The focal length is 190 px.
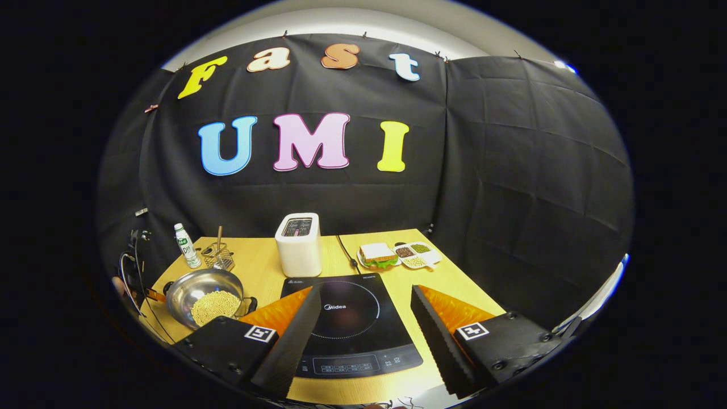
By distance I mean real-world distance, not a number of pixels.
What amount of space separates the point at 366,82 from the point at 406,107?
272mm

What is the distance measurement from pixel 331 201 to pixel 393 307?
67.5 centimetres

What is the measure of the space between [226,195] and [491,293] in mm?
1542

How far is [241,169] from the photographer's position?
0.72 meters

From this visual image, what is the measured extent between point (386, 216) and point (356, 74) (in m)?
0.92

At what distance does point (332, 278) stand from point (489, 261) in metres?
0.83

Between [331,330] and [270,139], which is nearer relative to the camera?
[331,330]

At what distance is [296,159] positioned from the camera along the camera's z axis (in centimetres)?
79.0

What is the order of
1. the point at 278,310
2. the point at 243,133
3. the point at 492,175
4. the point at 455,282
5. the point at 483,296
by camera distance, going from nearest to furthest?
the point at 278,310 < the point at 483,296 < the point at 455,282 < the point at 243,133 < the point at 492,175

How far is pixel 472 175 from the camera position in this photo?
0.86 metres

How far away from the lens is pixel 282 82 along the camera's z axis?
24.14 inches

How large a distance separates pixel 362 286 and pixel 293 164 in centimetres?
67.0

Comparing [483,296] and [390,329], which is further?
[483,296]

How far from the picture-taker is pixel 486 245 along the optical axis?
80.9 cm

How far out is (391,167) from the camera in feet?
3.10

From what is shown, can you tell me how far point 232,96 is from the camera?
0.55 m

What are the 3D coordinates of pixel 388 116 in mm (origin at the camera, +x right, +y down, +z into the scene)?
(123, -543, 837)

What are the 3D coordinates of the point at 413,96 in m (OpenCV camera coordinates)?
(0.275, -0.719, 0.828)

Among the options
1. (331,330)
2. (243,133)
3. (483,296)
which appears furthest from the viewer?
(243,133)

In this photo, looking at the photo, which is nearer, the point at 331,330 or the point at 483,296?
the point at 331,330

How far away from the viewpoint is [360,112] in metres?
0.79

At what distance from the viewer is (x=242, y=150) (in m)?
0.69

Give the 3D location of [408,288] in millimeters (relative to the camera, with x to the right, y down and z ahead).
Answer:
(126, 260, 474)
